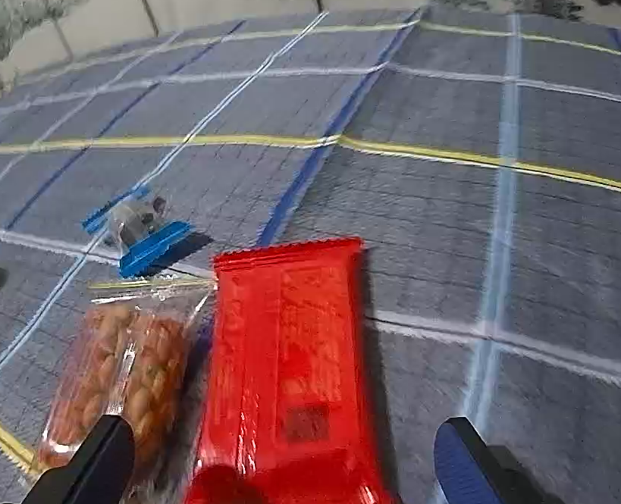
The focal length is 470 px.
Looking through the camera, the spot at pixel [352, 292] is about 17.0 cm away.
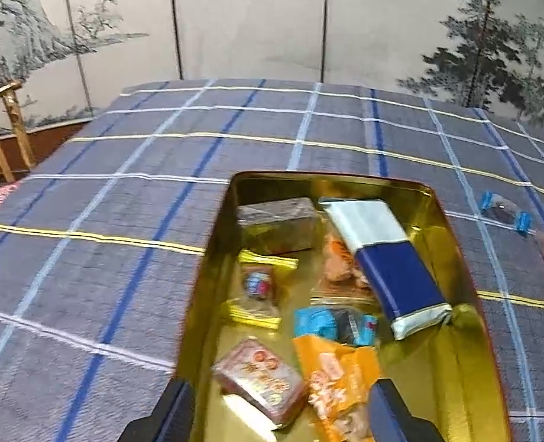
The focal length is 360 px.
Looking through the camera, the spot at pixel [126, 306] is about 26.1 cm away.
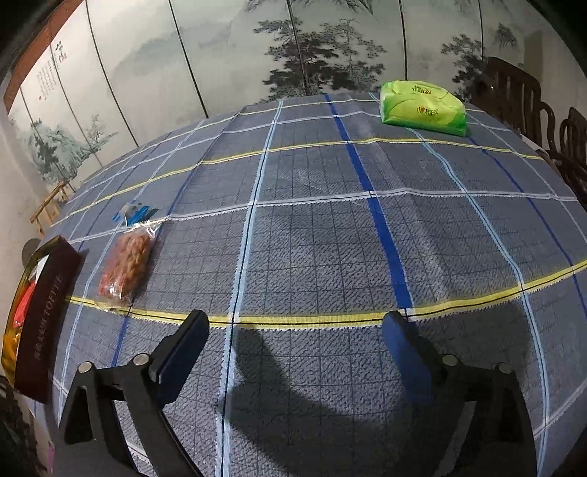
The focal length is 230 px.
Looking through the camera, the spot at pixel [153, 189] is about 27.6 cm away.
